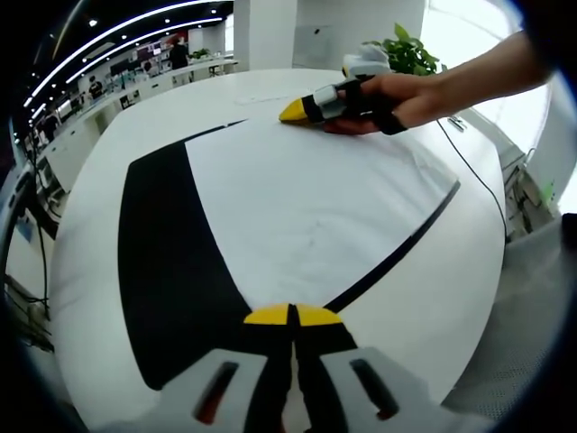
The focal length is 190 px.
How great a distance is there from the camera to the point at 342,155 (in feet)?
0.756

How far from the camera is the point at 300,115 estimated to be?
0.249m

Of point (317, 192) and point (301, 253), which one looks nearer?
point (301, 253)

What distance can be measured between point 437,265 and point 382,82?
0.223 m

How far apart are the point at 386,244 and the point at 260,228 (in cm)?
11.2

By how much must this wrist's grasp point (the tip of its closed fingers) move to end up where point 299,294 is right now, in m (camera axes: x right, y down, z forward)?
(0.003, -0.003, 0.011)

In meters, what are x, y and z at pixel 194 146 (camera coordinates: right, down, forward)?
(-0.146, -0.106, 0.248)

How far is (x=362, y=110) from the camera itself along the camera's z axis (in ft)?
0.714

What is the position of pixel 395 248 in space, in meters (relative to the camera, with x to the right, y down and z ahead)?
(0.093, 0.028, 0.149)

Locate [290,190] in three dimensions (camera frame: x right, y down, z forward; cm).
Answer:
(0.0, -2.6, 18.9)

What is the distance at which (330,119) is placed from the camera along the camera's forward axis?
0.804 feet

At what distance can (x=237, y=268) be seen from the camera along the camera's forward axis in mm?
137

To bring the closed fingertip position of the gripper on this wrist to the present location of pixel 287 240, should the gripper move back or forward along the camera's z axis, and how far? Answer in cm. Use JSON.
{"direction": "forward", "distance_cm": 3.8}

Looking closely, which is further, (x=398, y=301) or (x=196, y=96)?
(x=196, y=96)

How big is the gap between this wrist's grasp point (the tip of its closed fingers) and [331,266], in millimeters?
42

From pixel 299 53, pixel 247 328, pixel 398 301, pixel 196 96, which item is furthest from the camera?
pixel 299 53

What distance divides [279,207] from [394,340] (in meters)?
0.153

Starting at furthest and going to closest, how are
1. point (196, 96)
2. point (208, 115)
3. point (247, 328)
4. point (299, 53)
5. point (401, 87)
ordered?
point (299, 53) > point (196, 96) > point (208, 115) > point (401, 87) > point (247, 328)

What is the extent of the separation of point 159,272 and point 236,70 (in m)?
3.243

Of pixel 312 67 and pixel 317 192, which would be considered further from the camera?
pixel 312 67

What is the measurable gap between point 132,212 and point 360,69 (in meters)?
0.346

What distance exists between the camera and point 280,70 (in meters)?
0.784

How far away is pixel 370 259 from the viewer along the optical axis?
14.4 cm

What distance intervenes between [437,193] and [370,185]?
10.7 cm

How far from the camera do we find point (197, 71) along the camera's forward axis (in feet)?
10.298

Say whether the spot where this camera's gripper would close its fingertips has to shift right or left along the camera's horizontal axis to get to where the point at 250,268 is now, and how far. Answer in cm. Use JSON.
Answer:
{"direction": "left", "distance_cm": 3.4}

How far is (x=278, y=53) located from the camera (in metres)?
2.043
